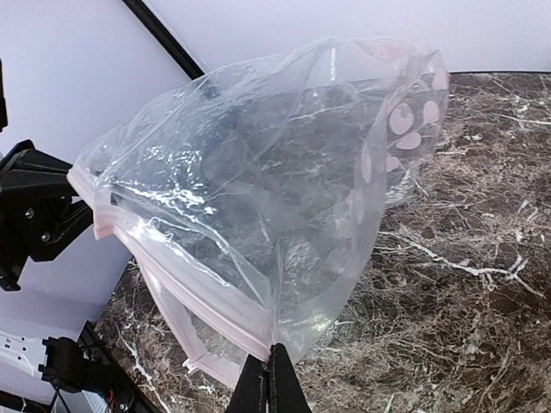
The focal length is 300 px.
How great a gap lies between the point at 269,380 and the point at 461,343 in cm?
26.5

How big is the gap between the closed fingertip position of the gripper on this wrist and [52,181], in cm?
16.0

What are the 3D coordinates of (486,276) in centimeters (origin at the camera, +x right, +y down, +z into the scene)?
(23.5, 7.5, 25.0)

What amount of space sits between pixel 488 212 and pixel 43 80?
840mm

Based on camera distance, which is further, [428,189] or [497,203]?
[428,189]

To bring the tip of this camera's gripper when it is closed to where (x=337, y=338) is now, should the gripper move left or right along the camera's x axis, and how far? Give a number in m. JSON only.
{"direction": "right", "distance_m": 0.080}

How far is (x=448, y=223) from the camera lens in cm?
30.9

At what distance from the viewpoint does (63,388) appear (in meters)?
0.340

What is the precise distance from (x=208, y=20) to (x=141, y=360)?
2.451ft

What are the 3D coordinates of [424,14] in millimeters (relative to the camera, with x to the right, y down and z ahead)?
(277, -339, 391)

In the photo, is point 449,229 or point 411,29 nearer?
point 449,229

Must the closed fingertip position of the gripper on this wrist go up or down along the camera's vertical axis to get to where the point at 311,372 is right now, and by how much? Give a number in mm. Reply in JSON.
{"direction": "down", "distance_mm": 137}

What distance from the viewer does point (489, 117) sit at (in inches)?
13.62

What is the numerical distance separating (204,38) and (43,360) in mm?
786

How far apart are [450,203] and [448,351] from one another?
0.179m

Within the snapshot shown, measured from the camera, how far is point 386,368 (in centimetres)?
25.8

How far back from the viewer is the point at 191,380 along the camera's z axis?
36.9 cm

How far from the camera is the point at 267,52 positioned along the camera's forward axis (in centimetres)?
63.4

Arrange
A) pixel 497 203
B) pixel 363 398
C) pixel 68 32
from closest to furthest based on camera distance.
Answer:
pixel 363 398 → pixel 497 203 → pixel 68 32

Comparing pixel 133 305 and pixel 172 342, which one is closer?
pixel 172 342

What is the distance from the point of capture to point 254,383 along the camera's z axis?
68 millimetres

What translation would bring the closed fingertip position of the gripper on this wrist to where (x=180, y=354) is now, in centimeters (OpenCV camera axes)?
(-13.6, 17.8, 31.3)

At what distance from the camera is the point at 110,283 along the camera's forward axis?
25.45 inches

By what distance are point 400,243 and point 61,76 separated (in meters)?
0.743

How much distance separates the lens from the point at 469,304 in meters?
0.247

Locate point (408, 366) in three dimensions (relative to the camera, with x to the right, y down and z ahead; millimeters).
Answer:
(144, 163, 247)

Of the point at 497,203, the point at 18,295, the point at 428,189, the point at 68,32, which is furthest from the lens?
the point at 68,32
